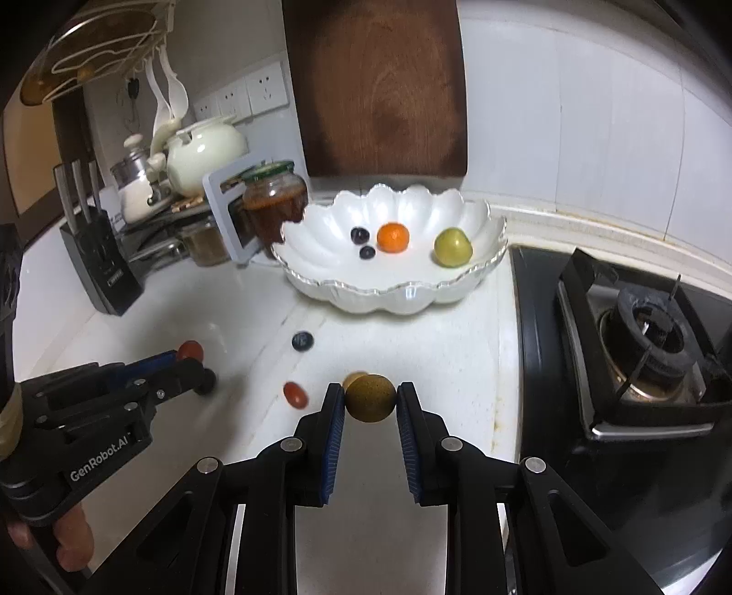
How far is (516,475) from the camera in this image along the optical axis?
0.062 metres

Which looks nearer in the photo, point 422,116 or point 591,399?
point 591,399

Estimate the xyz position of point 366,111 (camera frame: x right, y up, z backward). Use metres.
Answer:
(-0.004, 0.300, -0.338)

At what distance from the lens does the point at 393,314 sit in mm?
301

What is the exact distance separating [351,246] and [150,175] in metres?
0.398

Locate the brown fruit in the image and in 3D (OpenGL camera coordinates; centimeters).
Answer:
(369,397), at (0.0, -3.4, -11.2)

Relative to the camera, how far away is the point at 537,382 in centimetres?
20.7

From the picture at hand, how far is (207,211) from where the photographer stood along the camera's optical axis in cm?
38.5

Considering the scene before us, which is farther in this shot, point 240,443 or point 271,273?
point 271,273

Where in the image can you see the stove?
(641,339)

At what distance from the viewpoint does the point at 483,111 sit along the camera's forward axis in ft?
1.004

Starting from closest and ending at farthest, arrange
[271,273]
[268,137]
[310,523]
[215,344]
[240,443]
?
[310,523], [240,443], [215,344], [271,273], [268,137]

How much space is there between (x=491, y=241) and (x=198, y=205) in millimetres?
428

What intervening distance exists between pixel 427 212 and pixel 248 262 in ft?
1.001

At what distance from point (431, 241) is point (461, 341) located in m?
0.182

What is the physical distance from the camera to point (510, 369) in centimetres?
22.7

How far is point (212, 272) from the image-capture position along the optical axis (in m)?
0.445

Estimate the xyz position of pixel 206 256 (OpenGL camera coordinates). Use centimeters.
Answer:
(-29.7, 10.7, -44.4)

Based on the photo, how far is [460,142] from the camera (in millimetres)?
327
